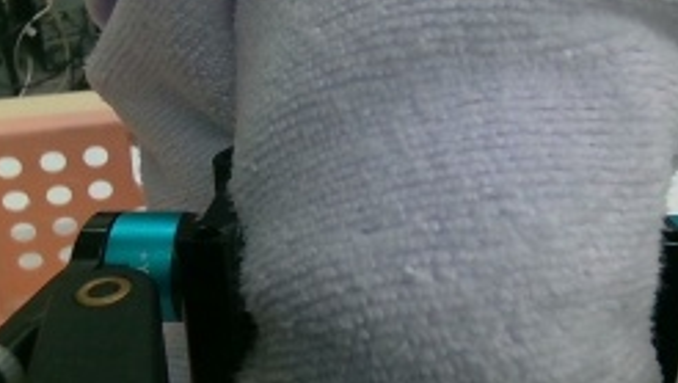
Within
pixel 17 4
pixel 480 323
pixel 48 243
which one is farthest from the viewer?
pixel 17 4

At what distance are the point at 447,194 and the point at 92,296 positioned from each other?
0.142 ft

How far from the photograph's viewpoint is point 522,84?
0.208ft

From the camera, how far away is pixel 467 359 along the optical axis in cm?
6.2

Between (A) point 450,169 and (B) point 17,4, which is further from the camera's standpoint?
(B) point 17,4

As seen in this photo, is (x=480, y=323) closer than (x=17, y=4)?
Yes

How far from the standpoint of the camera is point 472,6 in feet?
0.207

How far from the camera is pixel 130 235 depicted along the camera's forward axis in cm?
8.3

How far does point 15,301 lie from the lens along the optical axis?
0.257 meters

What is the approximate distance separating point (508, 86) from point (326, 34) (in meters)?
0.021

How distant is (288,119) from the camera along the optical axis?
7.1 cm

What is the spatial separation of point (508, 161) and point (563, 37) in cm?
1.5

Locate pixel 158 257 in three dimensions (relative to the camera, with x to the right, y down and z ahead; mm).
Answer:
(-24, 9, 82)

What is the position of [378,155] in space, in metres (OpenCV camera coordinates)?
(0.004, -0.004, 0.066)

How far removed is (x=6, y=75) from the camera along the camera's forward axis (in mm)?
1397

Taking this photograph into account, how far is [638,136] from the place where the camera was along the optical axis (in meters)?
0.066

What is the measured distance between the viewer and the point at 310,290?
0.067m

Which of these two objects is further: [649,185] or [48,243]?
[48,243]

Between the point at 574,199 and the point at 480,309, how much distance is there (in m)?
0.016

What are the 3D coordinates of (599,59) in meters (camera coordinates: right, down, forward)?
(0.029, -0.015, 0.064)

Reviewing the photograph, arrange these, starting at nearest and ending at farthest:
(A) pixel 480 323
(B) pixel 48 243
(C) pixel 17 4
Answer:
(A) pixel 480 323, (B) pixel 48 243, (C) pixel 17 4
